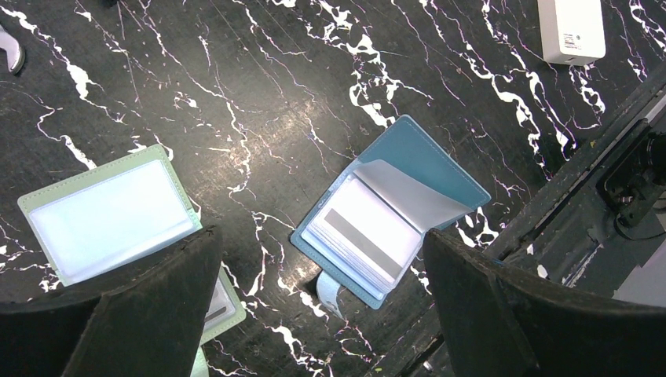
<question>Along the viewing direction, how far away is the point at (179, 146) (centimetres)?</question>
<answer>It's about 28.0 centimetres away.</answer>
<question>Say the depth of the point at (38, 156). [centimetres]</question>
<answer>It's 25.2 centimetres away.</answer>
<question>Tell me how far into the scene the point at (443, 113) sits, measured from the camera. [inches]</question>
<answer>I'd estimate 13.9 inches.</answer>
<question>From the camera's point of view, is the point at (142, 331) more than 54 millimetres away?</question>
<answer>yes</answer>
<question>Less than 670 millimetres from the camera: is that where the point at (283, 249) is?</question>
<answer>yes</answer>
